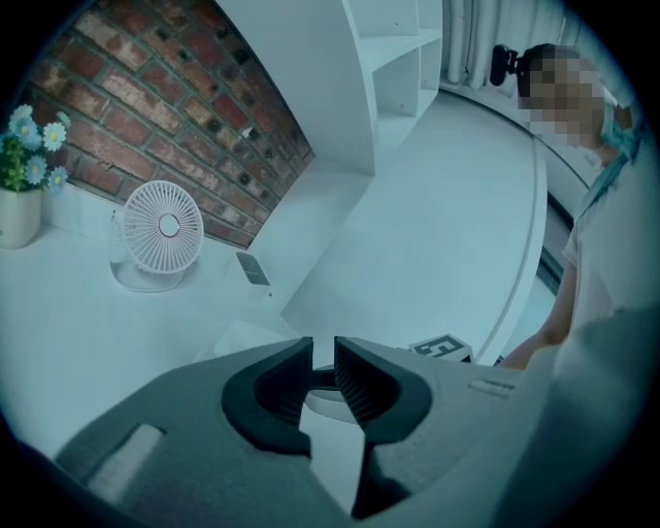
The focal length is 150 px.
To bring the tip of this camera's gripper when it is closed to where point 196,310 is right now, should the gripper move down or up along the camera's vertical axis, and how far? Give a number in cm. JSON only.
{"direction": "down", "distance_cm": 4.4}

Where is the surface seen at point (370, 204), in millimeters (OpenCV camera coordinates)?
(214, -284, 742)

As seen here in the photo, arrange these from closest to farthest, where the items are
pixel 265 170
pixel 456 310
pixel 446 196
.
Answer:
pixel 265 170 < pixel 456 310 < pixel 446 196

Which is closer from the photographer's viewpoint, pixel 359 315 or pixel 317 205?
pixel 317 205

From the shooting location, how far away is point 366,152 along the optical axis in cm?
35.1

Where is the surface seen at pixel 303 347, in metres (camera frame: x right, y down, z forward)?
(-0.016, 0.058, 0.096)

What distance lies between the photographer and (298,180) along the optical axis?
509 millimetres

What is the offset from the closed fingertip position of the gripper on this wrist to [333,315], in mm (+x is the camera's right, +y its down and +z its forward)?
(17, 192, 575)

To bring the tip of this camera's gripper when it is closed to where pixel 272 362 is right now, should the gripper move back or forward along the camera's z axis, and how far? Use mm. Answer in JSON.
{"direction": "back", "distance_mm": 38}

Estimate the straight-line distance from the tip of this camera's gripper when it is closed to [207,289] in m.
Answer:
0.369

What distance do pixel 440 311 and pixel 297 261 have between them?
612 mm

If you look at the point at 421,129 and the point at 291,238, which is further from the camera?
the point at 421,129

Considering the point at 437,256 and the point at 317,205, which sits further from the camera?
the point at 437,256

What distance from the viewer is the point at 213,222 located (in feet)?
1.387

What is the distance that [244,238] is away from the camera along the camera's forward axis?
560mm

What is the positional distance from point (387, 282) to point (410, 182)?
1.748 ft

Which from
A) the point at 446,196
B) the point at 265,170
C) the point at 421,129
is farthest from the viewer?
the point at 421,129

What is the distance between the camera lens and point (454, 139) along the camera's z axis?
66.4 cm

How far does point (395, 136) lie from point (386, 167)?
379 mm

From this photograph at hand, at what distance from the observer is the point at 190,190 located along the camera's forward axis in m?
0.312

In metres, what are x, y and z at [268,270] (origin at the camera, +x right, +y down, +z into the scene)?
(-0.190, 0.031, 0.479)

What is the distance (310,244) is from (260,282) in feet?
0.590

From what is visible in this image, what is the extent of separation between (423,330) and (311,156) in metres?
0.862

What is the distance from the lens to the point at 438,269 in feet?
1.935

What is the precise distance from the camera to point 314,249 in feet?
1.451

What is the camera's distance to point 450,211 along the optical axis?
0.614 m

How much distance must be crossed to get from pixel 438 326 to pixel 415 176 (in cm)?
73.5
